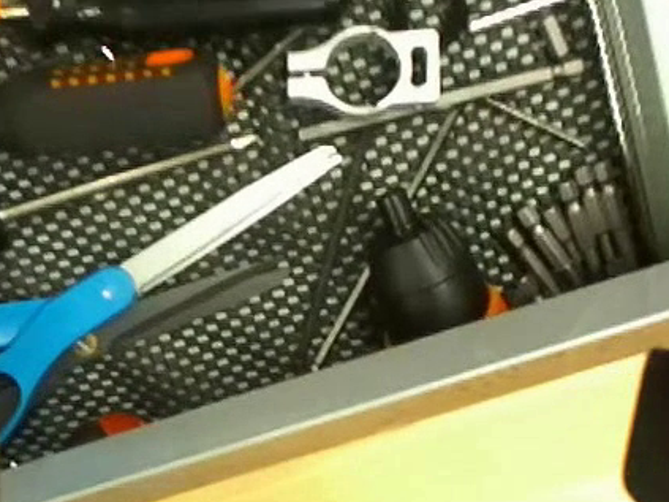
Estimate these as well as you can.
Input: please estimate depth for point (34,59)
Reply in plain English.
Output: I'd say 44.1 cm.
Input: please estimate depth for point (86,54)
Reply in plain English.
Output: I'd say 44.2 cm.
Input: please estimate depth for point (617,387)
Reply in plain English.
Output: I'd say 40.7 cm.
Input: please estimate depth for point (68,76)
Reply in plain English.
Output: I'd say 43.7 cm.
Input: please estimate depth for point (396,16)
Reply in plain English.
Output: I'd say 46.5 cm.
